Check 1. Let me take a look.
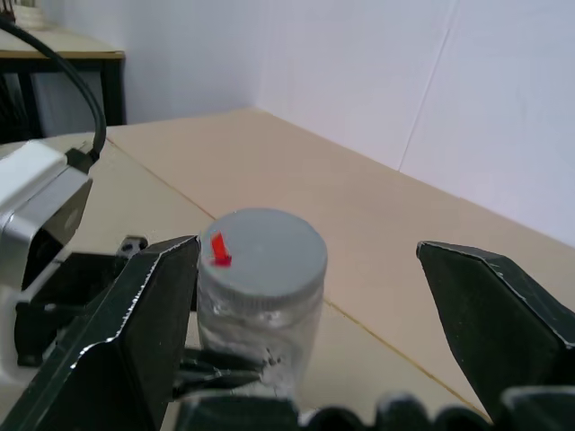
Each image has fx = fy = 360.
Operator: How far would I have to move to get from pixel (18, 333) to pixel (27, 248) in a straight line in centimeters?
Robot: around 5.4 centimeters
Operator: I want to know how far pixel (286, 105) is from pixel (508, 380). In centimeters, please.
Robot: around 83.0 centimeters
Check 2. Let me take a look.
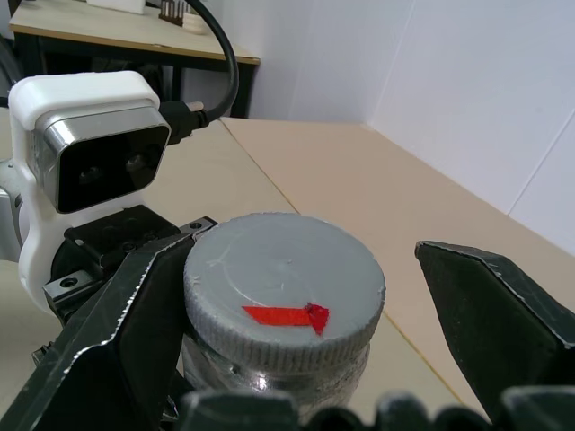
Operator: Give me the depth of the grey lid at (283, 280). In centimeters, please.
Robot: around 7.9 centimeters
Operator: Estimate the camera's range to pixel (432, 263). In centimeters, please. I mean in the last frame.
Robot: around 9.2 centimeters
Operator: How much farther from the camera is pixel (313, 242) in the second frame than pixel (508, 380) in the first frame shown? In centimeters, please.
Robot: 2.5 centimeters
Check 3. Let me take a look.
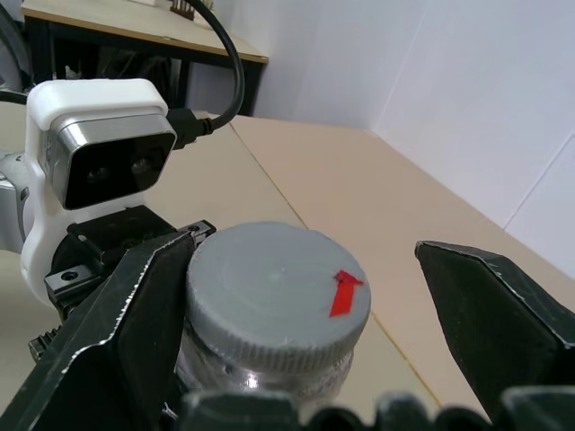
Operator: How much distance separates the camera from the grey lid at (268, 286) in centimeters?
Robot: around 7.8 centimeters
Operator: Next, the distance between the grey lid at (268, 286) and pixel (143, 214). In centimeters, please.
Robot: around 10.9 centimeters
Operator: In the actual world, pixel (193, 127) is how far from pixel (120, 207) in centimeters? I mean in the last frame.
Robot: around 5.0 centimeters
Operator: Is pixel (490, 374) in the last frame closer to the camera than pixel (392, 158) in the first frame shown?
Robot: yes
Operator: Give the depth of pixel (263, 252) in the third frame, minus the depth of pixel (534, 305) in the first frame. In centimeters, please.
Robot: 2.4 centimeters
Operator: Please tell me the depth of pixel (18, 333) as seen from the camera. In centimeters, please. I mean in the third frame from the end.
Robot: around 15.3 centimeters
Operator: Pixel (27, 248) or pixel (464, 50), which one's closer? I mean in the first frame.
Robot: pixel (27, 248)
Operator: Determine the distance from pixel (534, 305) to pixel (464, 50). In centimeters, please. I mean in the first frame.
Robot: around 64.6 centimeters
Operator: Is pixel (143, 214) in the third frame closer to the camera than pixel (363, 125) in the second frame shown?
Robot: yes
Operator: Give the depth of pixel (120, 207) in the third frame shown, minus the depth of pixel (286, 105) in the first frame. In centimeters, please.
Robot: -68.0 centimeters
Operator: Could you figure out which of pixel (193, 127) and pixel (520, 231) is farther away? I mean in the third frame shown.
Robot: pixel (520, 231)
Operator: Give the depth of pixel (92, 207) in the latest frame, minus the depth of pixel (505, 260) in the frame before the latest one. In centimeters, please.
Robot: 7.8 centimeters
